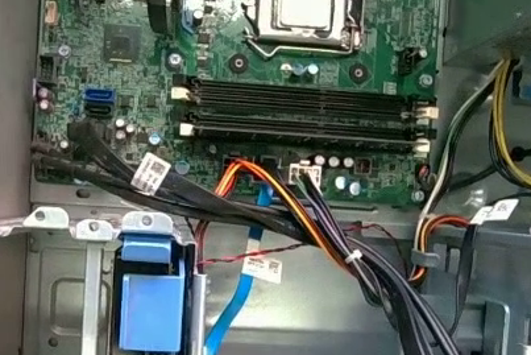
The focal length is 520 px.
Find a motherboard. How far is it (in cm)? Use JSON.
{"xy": [215, 31], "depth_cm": 31.5}
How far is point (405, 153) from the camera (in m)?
0.326
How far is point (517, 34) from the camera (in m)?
0.273
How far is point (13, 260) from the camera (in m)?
0.299
